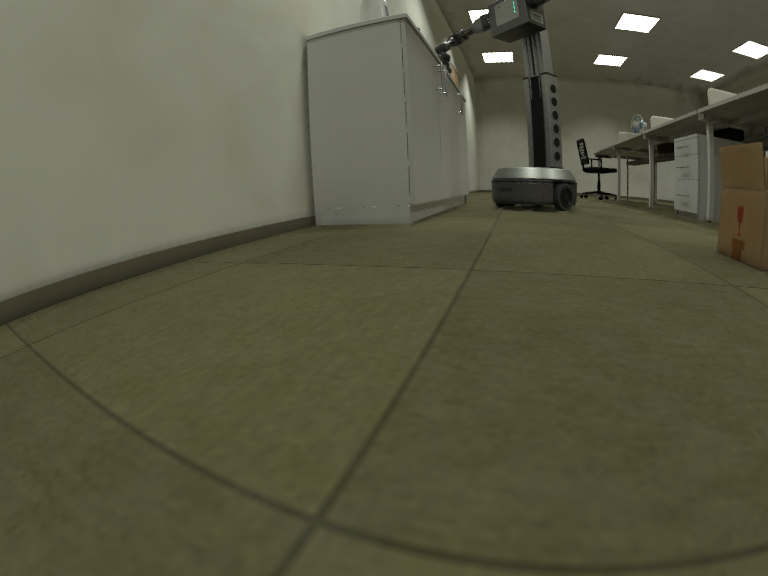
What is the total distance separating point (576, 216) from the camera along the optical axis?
157.0cm

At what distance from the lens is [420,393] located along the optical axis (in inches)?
9.56

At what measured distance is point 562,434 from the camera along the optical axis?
182mm

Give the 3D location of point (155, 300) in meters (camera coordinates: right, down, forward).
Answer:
(-0.376, 0.021, 0.502)

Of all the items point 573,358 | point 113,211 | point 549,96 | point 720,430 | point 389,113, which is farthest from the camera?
point 549,96

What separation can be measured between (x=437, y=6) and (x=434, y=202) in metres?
3.79

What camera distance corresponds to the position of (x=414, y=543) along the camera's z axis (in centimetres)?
12.5

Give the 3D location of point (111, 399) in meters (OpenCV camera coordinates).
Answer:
(-0.226, 0.093, 0.225)

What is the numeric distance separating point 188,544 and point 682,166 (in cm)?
298.3

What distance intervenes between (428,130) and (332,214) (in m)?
0.57

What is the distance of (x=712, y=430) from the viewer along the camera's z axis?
147mm

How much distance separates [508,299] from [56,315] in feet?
2.42

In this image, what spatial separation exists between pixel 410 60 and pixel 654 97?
8.19m

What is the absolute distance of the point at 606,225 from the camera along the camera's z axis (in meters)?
1.21

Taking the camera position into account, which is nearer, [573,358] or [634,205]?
[573,358]

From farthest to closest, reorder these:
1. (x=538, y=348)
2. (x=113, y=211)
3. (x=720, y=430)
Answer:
1. (x=113, y=211)
2. (x=538, y=348)
3. (x=720, y=430)

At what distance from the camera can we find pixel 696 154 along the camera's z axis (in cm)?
163.8

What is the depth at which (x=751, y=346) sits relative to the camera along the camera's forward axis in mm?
225

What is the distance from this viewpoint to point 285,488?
0.16m

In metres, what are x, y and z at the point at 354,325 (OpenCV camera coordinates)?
(-0.031, 0.040, 0.374)

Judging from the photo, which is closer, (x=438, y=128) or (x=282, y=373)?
(x=282, y=373)

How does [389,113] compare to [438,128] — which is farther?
[438,128]

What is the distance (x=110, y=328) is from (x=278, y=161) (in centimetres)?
98.9
